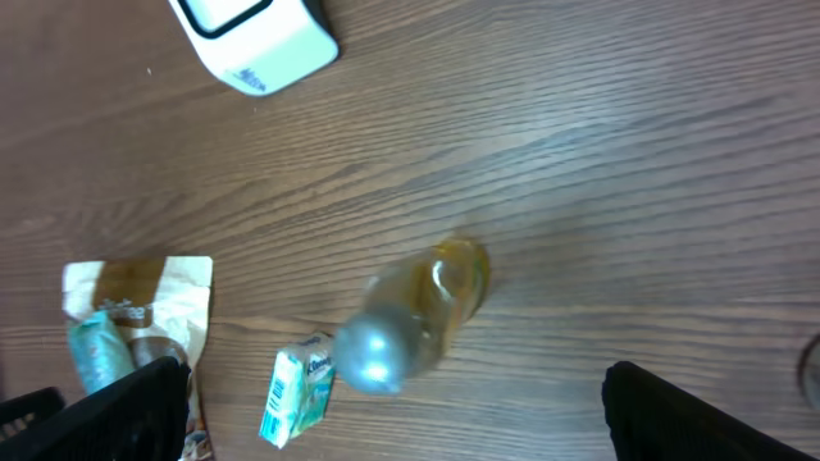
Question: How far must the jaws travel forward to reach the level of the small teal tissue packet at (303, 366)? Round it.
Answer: 0.16 metres

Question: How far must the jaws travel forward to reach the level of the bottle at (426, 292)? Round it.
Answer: 0.09 metres

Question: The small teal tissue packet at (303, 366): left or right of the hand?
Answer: left

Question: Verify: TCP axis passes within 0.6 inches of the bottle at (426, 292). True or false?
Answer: false

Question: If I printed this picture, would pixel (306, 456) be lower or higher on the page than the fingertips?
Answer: lower

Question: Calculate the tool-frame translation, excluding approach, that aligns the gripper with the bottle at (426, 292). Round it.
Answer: 0.01 metres to the right, then 0.03 metres down

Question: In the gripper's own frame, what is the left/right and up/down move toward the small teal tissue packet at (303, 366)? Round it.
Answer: 0.08 metres to the left, then 0.14 metres down

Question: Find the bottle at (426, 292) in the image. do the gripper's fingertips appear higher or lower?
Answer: lower

